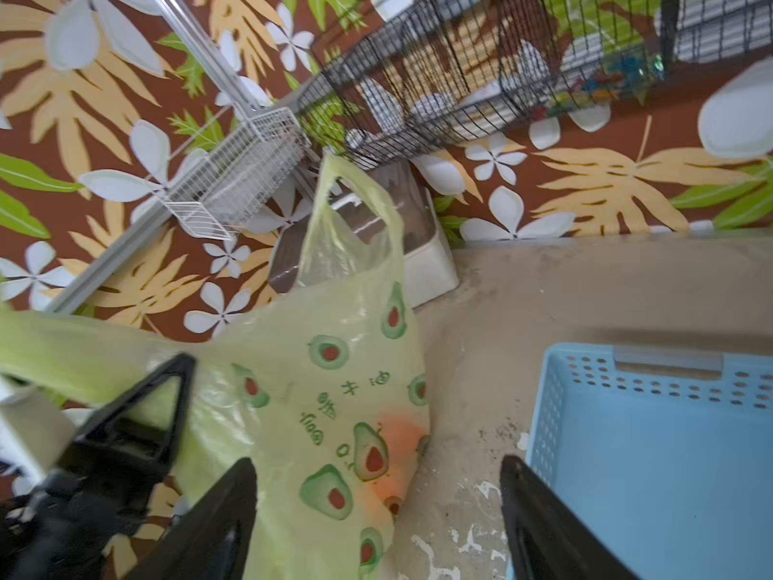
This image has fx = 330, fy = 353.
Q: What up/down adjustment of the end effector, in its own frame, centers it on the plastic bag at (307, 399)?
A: 0.13 metres down
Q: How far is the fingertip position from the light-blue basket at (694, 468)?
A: 0.40 metres
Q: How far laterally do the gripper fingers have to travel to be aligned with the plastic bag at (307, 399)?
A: 0.07 metres to the left
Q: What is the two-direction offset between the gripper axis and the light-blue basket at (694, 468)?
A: 0.31 metres to the right, then 0.20 metres down
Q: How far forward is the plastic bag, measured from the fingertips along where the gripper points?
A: 0.17 metres
